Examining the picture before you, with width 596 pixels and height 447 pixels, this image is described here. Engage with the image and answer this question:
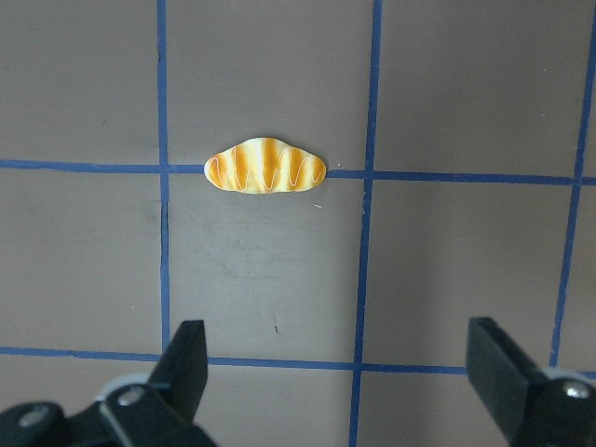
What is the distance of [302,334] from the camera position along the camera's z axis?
0.526 meters

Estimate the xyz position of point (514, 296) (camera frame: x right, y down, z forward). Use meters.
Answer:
(0.245, 0.088, 0.511)

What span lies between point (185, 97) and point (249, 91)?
2.81 inches

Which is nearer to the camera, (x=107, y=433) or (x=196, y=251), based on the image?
(x=107, y=433)

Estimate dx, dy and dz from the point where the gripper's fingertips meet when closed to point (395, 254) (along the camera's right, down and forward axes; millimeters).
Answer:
(93, -1, 348)

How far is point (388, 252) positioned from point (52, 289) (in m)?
0.406

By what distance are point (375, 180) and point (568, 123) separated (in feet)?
0.719

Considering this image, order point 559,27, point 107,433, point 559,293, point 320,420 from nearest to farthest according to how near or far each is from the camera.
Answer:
point 107,433 → point 559,27 → point 559,293 → point 320,420

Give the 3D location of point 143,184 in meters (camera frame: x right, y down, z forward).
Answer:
(-0.187, -0.043, 0.503)

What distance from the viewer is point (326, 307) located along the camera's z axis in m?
0.519

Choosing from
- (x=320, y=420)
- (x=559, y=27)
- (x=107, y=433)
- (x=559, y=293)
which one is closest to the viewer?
(x=107, y=433)

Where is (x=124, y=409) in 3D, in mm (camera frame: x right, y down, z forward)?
(-39, 40, 93)

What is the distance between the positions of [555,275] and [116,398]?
1.730ft

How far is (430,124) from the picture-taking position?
1.585ft

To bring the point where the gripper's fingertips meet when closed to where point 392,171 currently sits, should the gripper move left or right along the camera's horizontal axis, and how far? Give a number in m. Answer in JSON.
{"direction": "right", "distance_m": 0.087}

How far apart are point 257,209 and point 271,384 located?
0.711 ft

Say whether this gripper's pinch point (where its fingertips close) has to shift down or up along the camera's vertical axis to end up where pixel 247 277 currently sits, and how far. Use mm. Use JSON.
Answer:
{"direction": "down", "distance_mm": 28}

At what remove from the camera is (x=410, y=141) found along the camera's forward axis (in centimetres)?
48.7

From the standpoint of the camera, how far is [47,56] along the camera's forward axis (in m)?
0.484

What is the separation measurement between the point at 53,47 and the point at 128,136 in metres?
0.125

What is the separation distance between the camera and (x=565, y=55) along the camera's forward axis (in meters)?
0.467

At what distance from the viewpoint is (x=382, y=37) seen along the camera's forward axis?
1.545ft

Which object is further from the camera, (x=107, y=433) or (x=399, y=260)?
(x=399, y=260)

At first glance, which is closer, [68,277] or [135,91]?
[135,91]

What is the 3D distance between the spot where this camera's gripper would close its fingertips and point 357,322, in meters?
0.374

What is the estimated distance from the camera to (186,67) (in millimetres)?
482

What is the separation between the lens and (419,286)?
0.512m
